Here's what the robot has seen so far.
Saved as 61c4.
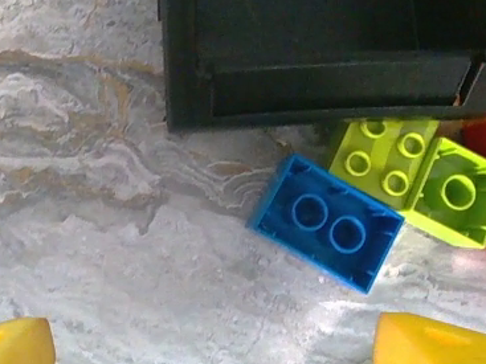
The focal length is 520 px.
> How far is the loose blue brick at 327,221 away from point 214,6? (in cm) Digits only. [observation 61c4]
9.8
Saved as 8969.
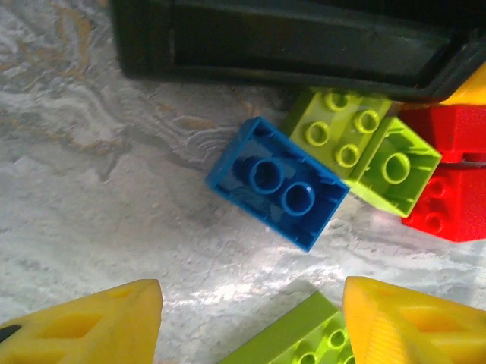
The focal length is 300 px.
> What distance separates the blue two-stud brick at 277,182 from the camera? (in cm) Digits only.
11.4
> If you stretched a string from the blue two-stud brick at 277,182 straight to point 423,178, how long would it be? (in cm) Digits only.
6.7
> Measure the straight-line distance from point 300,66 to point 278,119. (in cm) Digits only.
3.7
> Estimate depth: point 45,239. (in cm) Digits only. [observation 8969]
11.5
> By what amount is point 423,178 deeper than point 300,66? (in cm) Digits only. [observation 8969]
3.1
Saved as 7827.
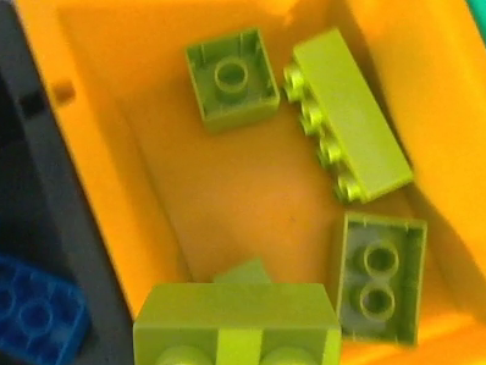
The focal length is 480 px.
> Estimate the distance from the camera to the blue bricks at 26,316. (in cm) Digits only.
17.8
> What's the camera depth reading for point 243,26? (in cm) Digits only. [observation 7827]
19.3
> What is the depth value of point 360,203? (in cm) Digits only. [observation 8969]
14.9
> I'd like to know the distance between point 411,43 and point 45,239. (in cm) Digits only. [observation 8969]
14.9
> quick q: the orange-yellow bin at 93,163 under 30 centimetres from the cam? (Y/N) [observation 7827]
Y
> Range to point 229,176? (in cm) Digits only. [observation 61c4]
21.0
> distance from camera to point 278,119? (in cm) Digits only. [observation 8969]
13.3
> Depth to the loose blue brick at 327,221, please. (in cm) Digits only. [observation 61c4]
19.8
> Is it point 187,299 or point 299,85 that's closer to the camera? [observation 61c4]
point 299,85
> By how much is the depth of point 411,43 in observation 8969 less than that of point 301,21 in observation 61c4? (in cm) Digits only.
12.1
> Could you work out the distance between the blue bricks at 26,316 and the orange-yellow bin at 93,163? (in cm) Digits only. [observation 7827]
8.4
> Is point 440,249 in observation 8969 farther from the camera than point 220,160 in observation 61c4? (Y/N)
N
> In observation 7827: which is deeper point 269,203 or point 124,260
point 269,203
